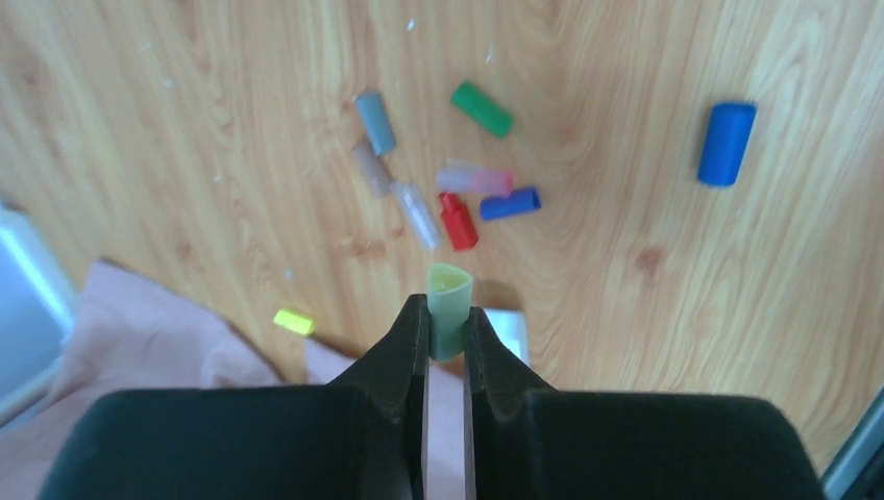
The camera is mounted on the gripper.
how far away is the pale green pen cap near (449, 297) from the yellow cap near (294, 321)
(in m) Around 0.27 m.
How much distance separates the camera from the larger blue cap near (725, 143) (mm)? The depth is 174 mm.
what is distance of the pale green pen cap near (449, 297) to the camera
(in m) Close to 0.12 m.
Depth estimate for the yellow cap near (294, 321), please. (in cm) About 35 cm from the camera.
